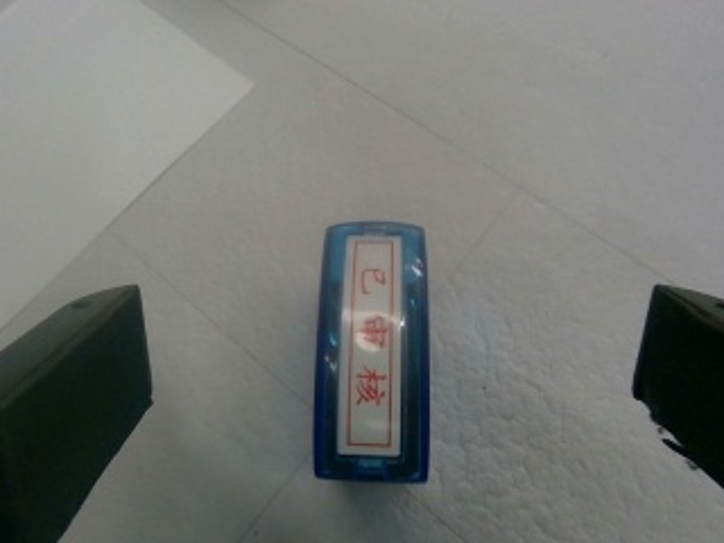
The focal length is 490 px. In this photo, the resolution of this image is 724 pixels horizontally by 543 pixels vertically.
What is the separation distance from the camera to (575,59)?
0.556 ft

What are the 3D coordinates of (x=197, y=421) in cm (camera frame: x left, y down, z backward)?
(4.6, 4.2, -13.6)

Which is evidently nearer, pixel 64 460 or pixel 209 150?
pixel 64 460

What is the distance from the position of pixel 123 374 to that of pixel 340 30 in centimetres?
14.7

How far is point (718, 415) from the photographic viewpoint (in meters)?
0.07

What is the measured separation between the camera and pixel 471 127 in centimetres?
16.3

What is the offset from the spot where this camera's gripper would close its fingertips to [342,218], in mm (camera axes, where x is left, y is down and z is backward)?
(11, -23, -42)

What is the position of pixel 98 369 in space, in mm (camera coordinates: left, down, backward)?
(41, 15, -74)

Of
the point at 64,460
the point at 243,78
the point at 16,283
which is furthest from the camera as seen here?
the point at 243,78

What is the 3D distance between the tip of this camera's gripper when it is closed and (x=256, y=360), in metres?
0.05

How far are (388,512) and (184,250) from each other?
0.10 metres

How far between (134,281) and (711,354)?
5.70 inches

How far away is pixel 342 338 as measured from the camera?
0.273 feet

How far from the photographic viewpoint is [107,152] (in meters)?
0.17

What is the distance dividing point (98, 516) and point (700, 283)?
0.588 ft

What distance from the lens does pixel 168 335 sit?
0.474 feet

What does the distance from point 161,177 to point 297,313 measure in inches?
2.64

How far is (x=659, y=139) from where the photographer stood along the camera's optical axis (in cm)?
15.8

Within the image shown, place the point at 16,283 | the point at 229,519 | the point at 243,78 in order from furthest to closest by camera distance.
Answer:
1. the point at 243,78
2. the point at 16,283
3. the point at 229,519

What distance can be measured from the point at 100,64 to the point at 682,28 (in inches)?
8.17

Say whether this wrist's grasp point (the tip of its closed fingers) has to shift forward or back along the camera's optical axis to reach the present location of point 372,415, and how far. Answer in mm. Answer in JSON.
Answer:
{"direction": "back", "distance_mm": 33}

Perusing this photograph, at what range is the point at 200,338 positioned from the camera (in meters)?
0.14

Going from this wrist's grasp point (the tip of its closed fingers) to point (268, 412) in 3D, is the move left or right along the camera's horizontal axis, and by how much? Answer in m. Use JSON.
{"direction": "left", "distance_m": 0.031}

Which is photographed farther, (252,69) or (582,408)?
(252,69)

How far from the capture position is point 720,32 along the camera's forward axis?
17.0cm

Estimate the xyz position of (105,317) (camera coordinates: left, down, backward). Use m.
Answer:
(0.041, 0.007, -0.077)

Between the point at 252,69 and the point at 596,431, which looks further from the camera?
the point at 252,69
